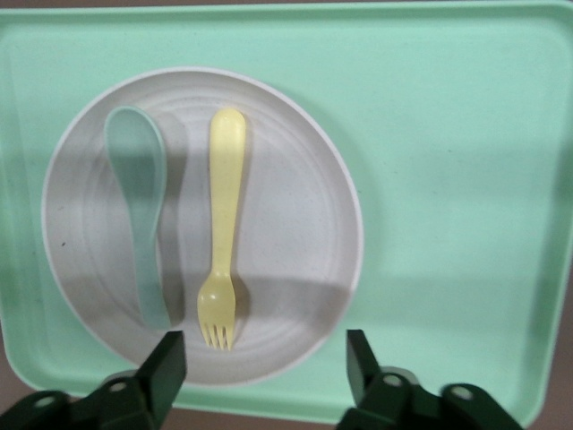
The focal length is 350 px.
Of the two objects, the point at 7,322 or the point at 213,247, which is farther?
the point at 7,322

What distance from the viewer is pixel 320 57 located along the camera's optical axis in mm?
203

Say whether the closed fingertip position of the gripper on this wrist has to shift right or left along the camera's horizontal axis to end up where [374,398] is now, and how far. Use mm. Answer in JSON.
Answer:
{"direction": "right", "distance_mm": 36}

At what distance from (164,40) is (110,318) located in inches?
7.30

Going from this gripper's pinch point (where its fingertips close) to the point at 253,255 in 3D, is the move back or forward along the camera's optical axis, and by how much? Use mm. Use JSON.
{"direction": "forward", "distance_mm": 66}

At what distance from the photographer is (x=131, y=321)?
239 millimetres

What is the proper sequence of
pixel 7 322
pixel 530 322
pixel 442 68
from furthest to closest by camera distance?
1. pixel 7 322
2. pixel 530 322
3. pixel 442 68

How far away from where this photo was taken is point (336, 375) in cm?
24.2

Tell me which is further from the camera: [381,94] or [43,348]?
[43,348]

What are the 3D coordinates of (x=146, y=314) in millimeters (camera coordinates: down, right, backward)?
(66, -96, -232)

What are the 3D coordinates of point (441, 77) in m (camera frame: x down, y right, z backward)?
(-0.080, 0.088, -0.197)

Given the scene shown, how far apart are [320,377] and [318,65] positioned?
20.7cm

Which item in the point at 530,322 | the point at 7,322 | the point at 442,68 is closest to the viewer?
the point at 442,68

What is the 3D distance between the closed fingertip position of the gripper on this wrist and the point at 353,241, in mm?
80

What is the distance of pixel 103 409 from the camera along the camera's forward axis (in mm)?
98

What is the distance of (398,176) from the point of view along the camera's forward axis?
0.691 feet

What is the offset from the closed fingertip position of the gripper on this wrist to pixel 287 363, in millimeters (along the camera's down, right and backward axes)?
(34, 10, -57)

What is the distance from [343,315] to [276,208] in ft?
0.257

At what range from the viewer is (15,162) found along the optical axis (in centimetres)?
23.8

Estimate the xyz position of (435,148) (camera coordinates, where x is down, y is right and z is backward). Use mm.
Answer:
(-41, 87, -205)

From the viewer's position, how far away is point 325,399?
24.7 centimetres

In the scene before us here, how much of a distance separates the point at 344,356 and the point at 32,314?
0.236 m

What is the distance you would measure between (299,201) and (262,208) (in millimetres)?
24

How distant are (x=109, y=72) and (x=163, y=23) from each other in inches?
1.82

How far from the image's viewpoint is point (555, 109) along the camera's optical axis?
19.3cm

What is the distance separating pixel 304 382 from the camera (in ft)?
0.807

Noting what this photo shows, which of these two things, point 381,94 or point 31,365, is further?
point 31,365
